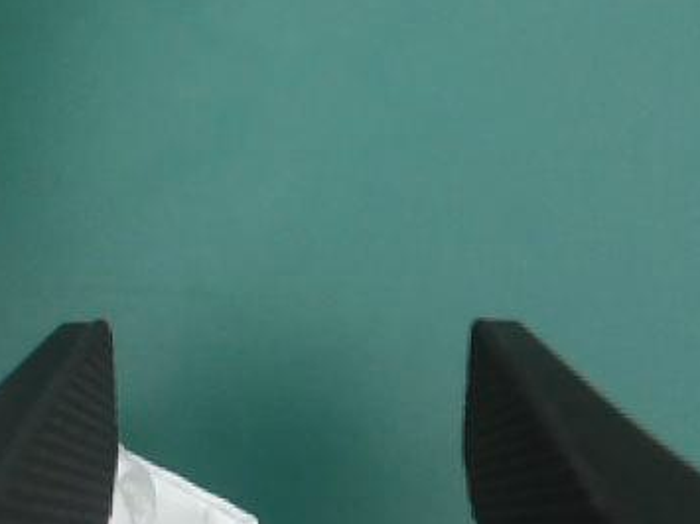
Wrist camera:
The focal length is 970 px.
Query: What's the camera's distance to the spot at x=379, y=129 (mm)? Digits only.
Result: 254
Query: does the spot at x=403, y=71 exceed 600 millimeters in distance from the camera
Write 1 for yes and 0 for no.
Result: 0
Query: So how far away from us is the spot at x=675, y=162 in this picture (mm)? Digits only.
Result: 261
Query: How far from the camera would you say the spot at x=649, y=310 is (mm)? Digits only.
Result: 257
Query: Estimate the distance from the camera to the spot at x=139, y=375. (Unit: mm) Digits only.
Result: 242
Query: Where along the depth axis is the spot at x=190, y=93, counting from the camera (mm)? Digits only.
Result: 250
Query: Give me the depth of the spot at x=535, y=215. (Unit: mm) Digits only.
Result: 256
